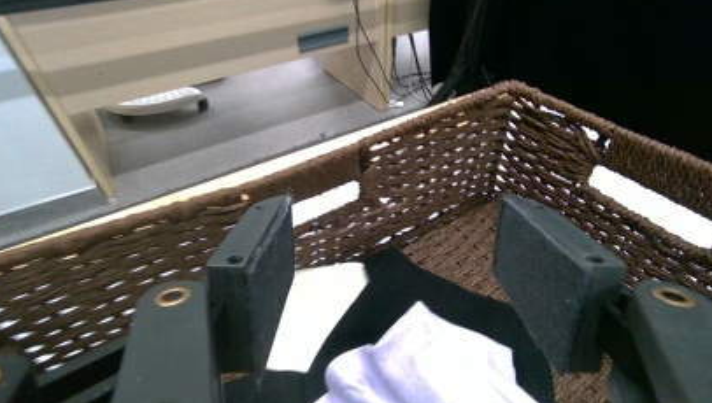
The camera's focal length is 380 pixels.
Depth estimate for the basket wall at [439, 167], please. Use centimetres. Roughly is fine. Looks like 31 cm.
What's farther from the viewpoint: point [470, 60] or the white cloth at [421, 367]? Point [470, 60].
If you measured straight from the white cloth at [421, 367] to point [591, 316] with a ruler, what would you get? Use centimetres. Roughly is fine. Best guess: 13 cm.
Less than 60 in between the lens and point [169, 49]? yes
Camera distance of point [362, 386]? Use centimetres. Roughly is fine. Maybe 20 cm.
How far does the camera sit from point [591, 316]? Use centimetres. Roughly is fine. Close to 7 cm.
